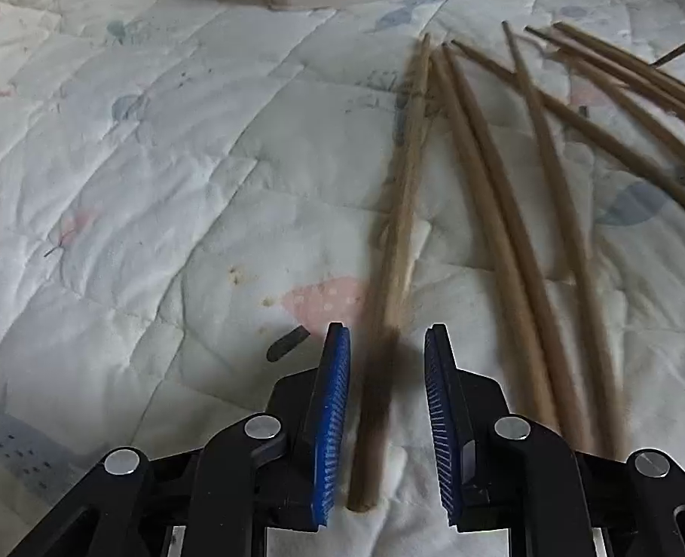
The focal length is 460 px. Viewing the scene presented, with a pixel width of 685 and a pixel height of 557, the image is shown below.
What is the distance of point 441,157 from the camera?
0.590 feet

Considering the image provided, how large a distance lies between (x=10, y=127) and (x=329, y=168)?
20.8 cm

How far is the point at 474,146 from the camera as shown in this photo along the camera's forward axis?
18.0cm

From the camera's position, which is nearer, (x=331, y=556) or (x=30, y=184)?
(x=331, y=556)

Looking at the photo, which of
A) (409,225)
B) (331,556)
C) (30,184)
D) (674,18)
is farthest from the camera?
(674,18)

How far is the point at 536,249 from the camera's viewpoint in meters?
0.153

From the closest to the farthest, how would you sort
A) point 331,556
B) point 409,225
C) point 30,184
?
point 331,556, point 409,225, point 30,184

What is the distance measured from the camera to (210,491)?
6.2 cm

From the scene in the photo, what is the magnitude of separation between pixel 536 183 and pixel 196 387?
0.144 meters

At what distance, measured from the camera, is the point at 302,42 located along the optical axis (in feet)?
0.794

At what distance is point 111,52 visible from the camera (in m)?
0.255

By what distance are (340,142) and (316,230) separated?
0.158 ft

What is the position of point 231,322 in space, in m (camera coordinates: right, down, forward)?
(-0.035, 0.014, 0.142)

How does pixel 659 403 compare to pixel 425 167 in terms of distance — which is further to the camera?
pixel 425 167

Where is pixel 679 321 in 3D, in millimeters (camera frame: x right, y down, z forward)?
(116, 19, 131)

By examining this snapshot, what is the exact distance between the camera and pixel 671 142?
7.01 inches

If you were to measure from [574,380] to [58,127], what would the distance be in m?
0.267

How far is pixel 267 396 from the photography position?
12.8 centimetres

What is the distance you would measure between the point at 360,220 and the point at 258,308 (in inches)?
1.90

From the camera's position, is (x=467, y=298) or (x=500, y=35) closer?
(x=467, y=298)

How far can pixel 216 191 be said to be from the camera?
0.573ft

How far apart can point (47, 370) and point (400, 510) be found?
12.0 centimetres

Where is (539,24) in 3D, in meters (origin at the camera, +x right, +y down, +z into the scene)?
(0.129, -0.167, 0.254)
